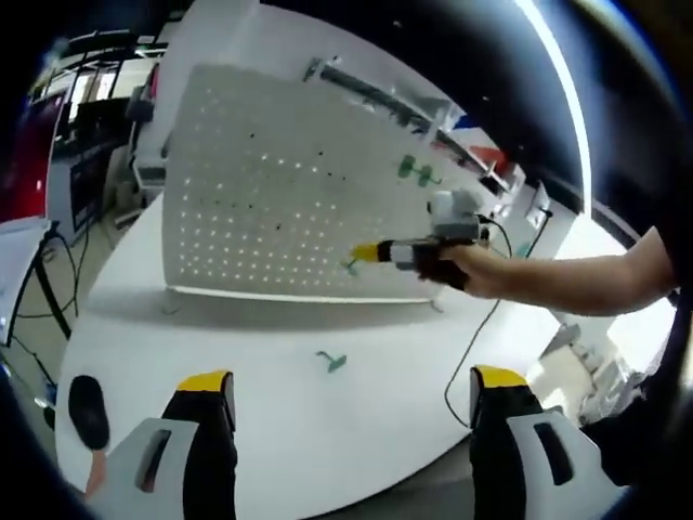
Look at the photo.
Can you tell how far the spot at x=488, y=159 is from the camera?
Roughly 136.1 inches.
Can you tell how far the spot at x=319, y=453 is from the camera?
Roughly 8.6 inches.
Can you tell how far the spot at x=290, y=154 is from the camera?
Roughly 11.4 inches.
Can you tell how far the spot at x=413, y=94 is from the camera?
Roughly 95.4 inches.
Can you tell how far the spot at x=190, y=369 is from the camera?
Roughly 9.3 inches.
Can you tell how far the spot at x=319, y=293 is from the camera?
Roughly 18.6 inches.
